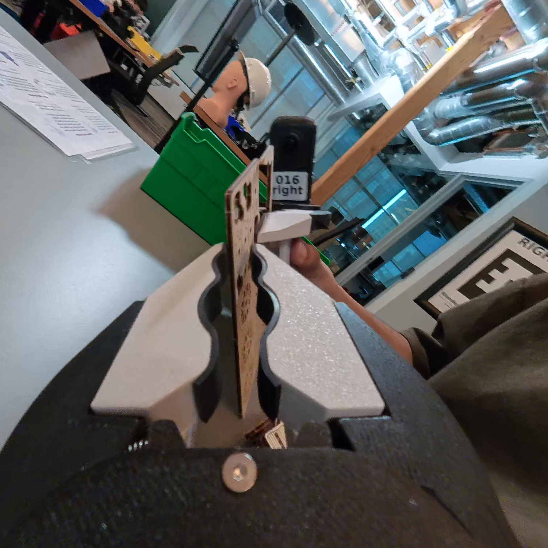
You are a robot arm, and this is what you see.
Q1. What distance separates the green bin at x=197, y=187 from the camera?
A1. 14.5 inches

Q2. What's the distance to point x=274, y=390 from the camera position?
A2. 2.8 inches

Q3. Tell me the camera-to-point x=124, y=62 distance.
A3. 111.7 inches

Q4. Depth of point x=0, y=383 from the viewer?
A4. 4.2 inches

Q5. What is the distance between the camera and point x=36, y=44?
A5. 17.3 inches

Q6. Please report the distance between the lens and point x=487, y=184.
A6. 135.8 inches

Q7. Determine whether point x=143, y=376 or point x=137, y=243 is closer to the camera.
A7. point x=143, y=376

